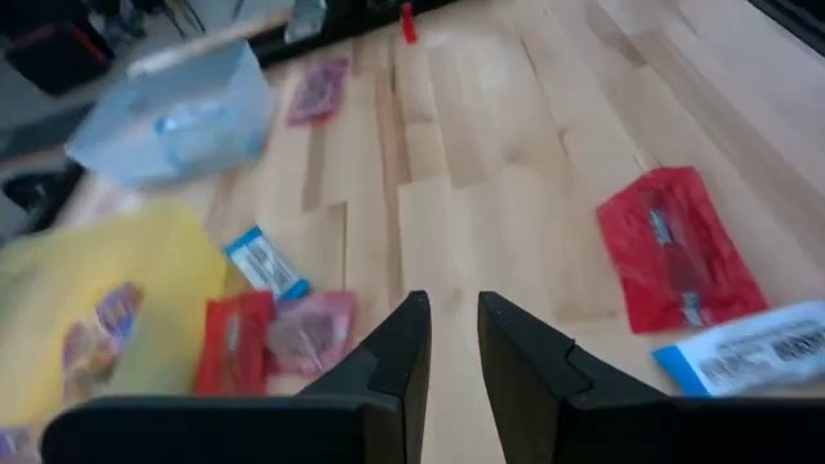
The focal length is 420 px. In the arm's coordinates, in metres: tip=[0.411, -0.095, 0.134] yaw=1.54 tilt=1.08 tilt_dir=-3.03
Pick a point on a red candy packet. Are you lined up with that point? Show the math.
Red candy packet: pixel (689, 284)
Where the gripper would land, going straight down: (509, 444)
Gap right in the picture: about 0.105 m
Gap up in the picture: about 0.067 m
Picture right, in the arm's axes = (cos(yaw), sin(yaw)) = (cos(1.54), sin(1.54)) = (0.031, 1.000)
Picture up, in the arm's axes = (-sin(yaw), cos(yaw)) = (-1.000, 0.031)
Move = gap right * picture right + gap up * picture up = 0.105 * (0.031, 1.000) + 0.067 * (-1.000, 0.031) = (-0.064, 0.107) m
Target = tip + move = (0.411, -0.095) + (-0.064, 0.107) = (0.347, 0.012) m
Distance to move = sqrt((-0.064)^2 + 0.107^2) = 0.125 m
Lined up (within 0.02 m)? 0.125 >= 0.02, so no
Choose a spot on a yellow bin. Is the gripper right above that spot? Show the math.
Yellow bin: pixel (147, 249)
Where the gripper would land, going straight down: (509, 444)
Gap right in the picture: about -0.271 m
Gap up in the picture: about 0.160 m
Picture right, in the arm's axes = (cos(yaw), sin(yaw)) = (cos(1.54), sin(1.54)) = (0.031, 1.000)
Picture up, in the arm's axes = (-sin(yaw), cos(yaw)) = (-1.000, 0.031)
Move = gap right * picture right + gap up * picture up = -0.271 * (0.031, 1.000) + 0.160 * (-1.000, 0.031) = (-0.168, -0.266) m
Target = tip + move = (0.411, -0.095) + (-0.168, -0.266) = (0.243, -0.361) m
Distance to move = sqrt((-0.168)^2 + (-0.266)^2) = 0.315 m
Lined up (within 0.02 m)? 0.315 >= 0.02, so no
